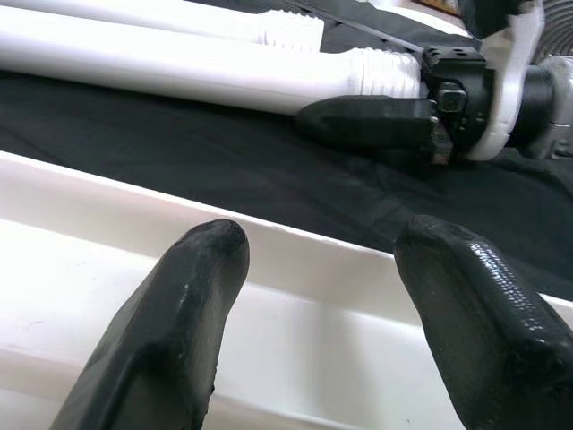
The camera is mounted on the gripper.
<question>Can you tell if the spot at (x=326, y=370) is closer to the camera than the spot at (x=469, y=206)?
A) No B) Yes</question>
<answer>B)</answer>
<question>Which is the closer of the two, the spot at (x=323, y=166) or the spot at (x=129, y=202)?
A) the spot at (x=129, y=202) B) the spot at (x=323, y=166)</question>
<answer>A)</answer>
<question>Please tell me the depth of the spot at (x=371, y=403) as seen from the camera.
A) 0.022 m B) 0.104 m C) 0.048 m</question>
<answer>B)</answer>
